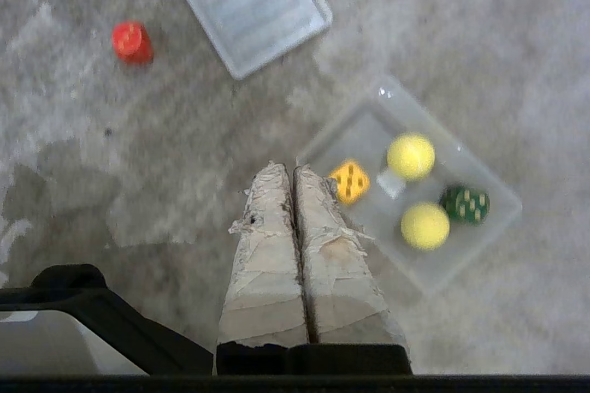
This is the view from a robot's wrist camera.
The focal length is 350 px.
The true width of the tennis ball at (409, 153) is 6.8 centimeters.
The image puts the tennis ball at (409, 153) at a depth of 49.3 centimeters.
